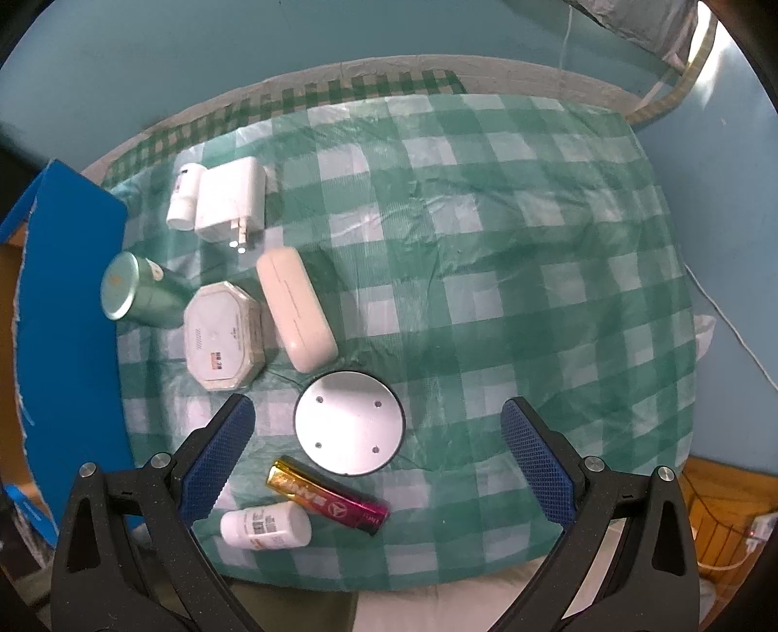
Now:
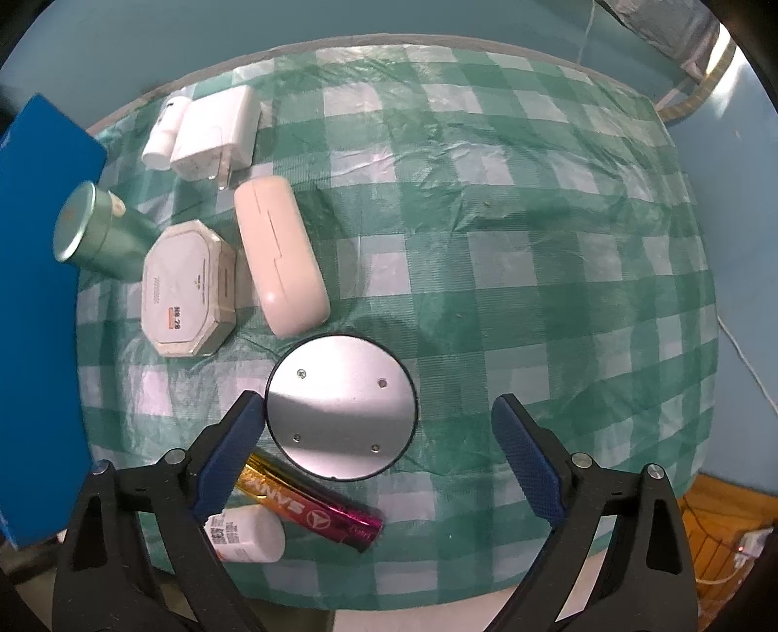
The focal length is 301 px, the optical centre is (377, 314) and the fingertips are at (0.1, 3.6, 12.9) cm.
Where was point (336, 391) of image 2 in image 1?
[345, 411]
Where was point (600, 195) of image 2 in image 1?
[566, 226]
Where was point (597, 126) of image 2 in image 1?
[567, 155]
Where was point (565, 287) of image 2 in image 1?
[529, 315]
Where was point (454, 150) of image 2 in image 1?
[431, 205]
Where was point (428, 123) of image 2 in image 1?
[409, 180]
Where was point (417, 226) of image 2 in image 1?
[402, 277]
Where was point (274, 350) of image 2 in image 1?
[297, 381]
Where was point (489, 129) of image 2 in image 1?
[462, 180]
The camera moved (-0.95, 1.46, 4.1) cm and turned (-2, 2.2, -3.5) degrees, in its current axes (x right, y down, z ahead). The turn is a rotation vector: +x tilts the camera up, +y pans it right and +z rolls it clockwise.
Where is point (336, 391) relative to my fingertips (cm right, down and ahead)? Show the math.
In image 1: (345, 411)
Lens distortion: small
With the camera's turn undone = (345, 411) rotated by (2, -2.2, 3.5) degrees = (328, 398)
Shift in x = 328 − 336 = -8 px, too small to triangulate
Depth ≈ 10.7 cm
Right of the camera = (x − centre x) × depth ÷ focal length = (336 − 377) × 10.7 ÷ 301 = -1.5 cm
Down from the camera = (y − centre y) × depth ÷ focal length = (391 − 314) × 10.7 ÷ 301 = 2.7 cm
From the fingertips = (right, down, depth) − fingertips = (-1.5, 2.7, 10.7) − (0.1, 3.6, 12.9) = (-1.6, -0.9, -2.2) cm
Between the fingers? maybe
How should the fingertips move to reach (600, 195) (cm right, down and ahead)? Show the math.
In image 1: (566, 226)
Lens distortion: too large to triangulate
Depth ≈ 14.3 cm
Right of the camera ≈ 14.5 cm
Down from the camera ≈ -7.7 cm
From the fingertips = (right, down, depth) − fingertips = (14.5, -7.7, 14.3) − (0.1, 3.6, 12.9) = (14.4, -11.3, 1.4) cm
Between the fingers? no
